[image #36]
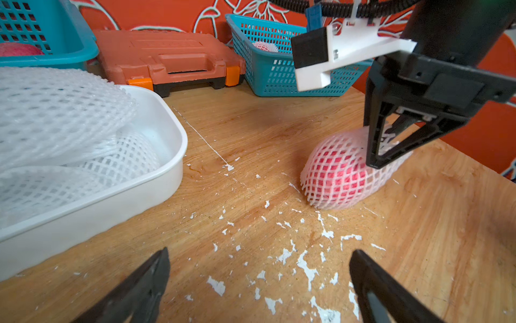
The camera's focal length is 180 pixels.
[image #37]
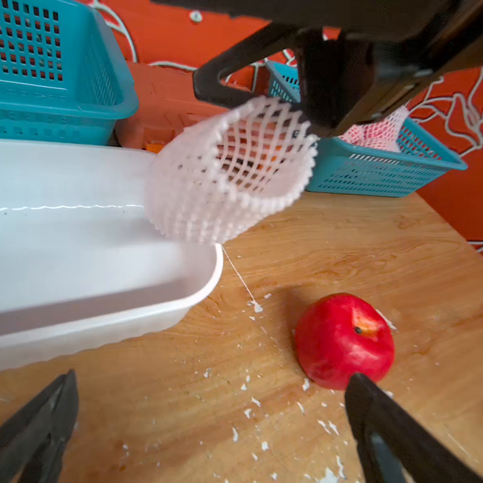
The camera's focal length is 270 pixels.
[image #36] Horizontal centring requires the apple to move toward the left.
